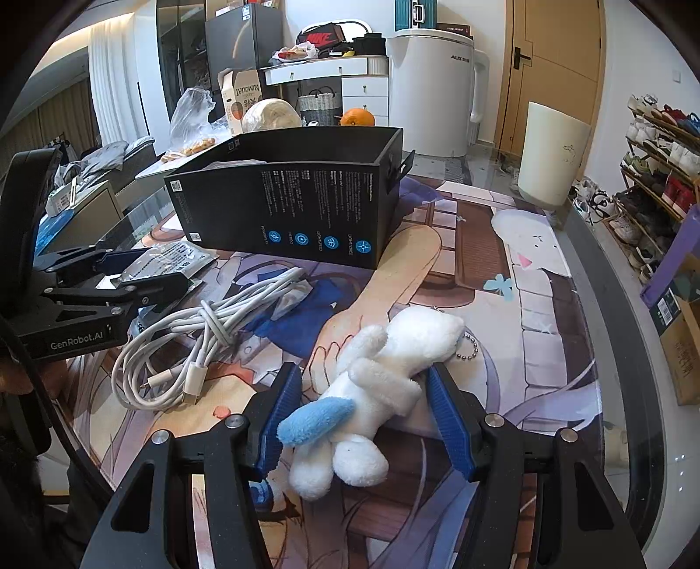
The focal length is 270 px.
Input: From this vantage point, how far off is the white plush toy, in inches?
Output: 3.9 inches.
Input: how far away is the spot at (x=384, y=202) from the camera in this shot
Give it in inches.
Output: 6.4 inches.
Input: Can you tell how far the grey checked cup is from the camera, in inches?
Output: The camera can't see the grey checked cup from here.
Input: Give an estimate of the distance between the spot at (x=334, y=130) and the spot at (x=323, y=413). Give it in inches.
Output: 9.5 inches.
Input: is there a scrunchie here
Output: No.
